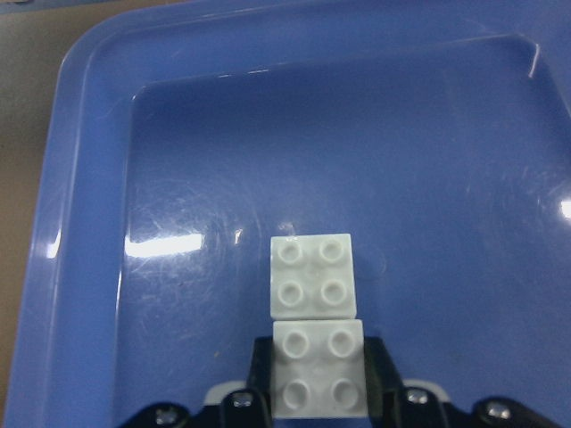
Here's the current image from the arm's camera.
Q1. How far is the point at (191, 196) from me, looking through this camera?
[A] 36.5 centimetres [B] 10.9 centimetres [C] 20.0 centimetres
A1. [C]

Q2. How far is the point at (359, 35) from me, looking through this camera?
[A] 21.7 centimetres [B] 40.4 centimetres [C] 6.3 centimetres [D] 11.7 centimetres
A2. [A]

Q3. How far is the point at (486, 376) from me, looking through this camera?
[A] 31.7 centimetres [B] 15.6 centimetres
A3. [B]

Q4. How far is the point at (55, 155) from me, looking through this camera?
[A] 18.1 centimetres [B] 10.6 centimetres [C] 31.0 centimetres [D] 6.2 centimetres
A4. [A]

